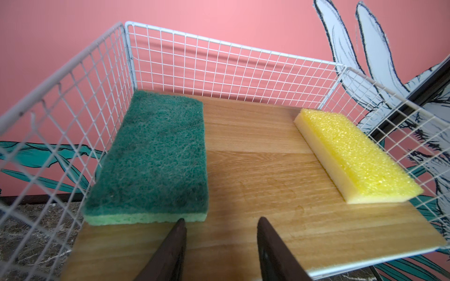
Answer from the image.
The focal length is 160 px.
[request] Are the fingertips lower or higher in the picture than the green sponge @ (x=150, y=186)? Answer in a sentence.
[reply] In the picture, the fingertips appear lower than the green sponge @ (x=150, y=186).
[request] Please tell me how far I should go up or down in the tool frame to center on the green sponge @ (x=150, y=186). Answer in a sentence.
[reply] For the arm to point straight at the green sponge @ (x=150, y=186), its up/down shift in the gripper's own frame is 1.7 centimeters up.
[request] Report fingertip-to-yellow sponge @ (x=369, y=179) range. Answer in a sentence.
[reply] From the fingertips, the distance to the yellow sponge @ (x=369, y=179) comes to 14.4 centimeters.
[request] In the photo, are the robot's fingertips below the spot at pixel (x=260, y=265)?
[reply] No.
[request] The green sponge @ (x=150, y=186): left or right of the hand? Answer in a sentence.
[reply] Relative to the gripper, the green sponge @ (x=150, y=186) is on the left.
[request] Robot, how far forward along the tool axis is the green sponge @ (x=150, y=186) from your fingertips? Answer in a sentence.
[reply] Ignoring sideways offset, the green sponge @ (x=150, y=186) is ahead of the fingertips along the gripper's axis by 1.4 centimeters.
